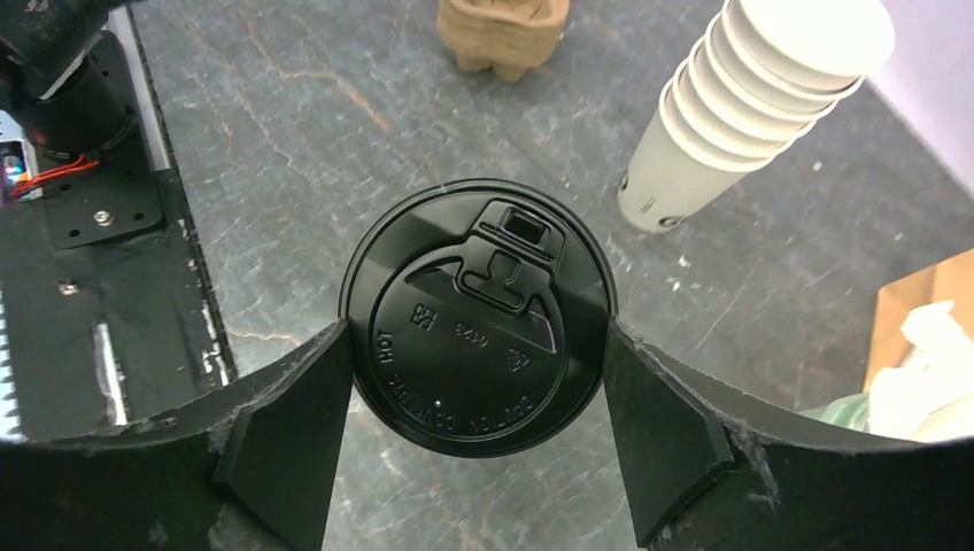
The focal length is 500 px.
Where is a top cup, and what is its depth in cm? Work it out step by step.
Location: (820, 40)
Edges: (744, 45), (893, 45)
Span in the image = 893 - 744 = 149 px
Physical span ≈ 7.5 cm
Distance = focal length * physical span / span in the image = 500 * 7.5 / 149 = 25.2 cm
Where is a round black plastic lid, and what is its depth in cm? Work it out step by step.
Location: (478, 303)
Edges: (450, 184), (512, 453)
Span in the image = sqrt((512 - 450)^2 + (453 - 184)^2) = 276 px
Physical span ≈ 8.3 cm
Distance = focal length * physical span / span in the image = 500 * 8.3 / 276 = 15.0 cm
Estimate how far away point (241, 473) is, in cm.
7.7
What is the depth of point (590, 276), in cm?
14.9
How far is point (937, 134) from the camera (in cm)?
53.5
